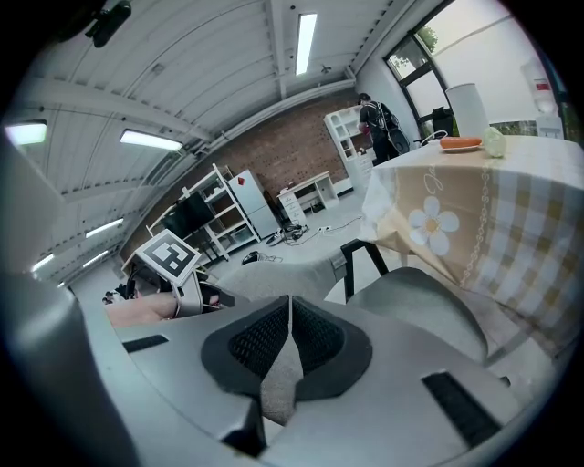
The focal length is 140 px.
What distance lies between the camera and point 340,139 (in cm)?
271.9

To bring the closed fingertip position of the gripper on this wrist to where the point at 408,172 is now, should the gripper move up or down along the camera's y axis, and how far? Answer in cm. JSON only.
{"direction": "up", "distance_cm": 24.7}

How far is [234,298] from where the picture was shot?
0.189 meters

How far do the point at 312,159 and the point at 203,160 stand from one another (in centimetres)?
279.8

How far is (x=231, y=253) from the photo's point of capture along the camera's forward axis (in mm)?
3514

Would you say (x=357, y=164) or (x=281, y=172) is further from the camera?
(x=281, y=172)

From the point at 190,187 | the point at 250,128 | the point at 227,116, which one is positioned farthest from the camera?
the point at 190,187

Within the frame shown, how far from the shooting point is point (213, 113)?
204.8 cm

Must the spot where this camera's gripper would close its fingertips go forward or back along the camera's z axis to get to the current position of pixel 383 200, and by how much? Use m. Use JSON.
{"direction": "forward", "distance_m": 0.373}

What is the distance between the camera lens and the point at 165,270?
118 mm

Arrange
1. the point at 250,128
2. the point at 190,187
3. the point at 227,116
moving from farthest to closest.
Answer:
the point at 190,187 → the point at 250,128 → the point at 227,116

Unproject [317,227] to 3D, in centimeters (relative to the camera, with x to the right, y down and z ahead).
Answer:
(42.6, -5.8, 231.3)

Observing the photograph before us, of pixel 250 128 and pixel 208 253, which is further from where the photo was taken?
pixel 208 253

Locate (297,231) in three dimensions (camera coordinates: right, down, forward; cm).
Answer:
(10.7, 0.4, 244.2)

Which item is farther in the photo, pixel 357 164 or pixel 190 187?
pixel 190 187

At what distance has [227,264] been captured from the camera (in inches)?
111.31

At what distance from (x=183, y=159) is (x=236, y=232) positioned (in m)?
2.163

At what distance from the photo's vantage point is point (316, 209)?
10.178ft

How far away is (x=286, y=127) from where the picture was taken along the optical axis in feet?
9.283

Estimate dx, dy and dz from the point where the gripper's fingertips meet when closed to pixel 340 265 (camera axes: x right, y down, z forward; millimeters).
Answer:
(170, 64, 333)

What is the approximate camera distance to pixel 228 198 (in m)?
3.173

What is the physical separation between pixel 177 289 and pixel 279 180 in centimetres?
341.3

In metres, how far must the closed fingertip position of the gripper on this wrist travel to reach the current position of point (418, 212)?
0.470

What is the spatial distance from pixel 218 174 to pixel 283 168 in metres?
1.490

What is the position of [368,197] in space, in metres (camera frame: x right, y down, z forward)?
(0.335, -0.147, 0.554)

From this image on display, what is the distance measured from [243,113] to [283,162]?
1.525m

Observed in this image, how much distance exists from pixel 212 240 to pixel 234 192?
1.330m
